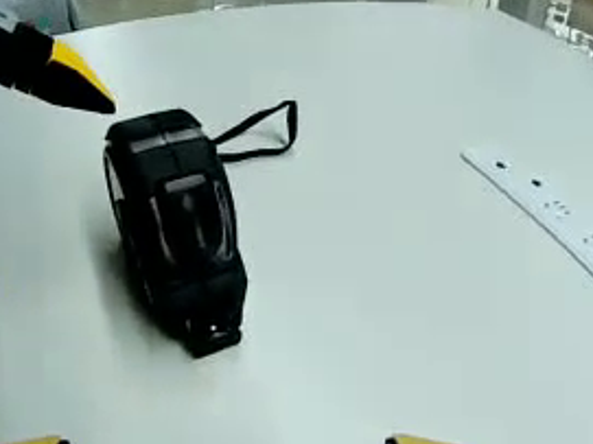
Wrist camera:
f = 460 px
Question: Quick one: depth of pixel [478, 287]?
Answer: Depth: 0.25m.

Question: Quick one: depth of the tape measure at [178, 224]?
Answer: Depth: 0.18m.

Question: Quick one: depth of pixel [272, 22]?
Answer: Depth: 0.59m.

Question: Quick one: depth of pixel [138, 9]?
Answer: Depth: 3.00m.

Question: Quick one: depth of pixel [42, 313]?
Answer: Depth: 0.21m.

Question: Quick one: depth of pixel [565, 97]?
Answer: Depth: 0.53m.

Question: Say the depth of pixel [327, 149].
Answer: Around 0.35m.

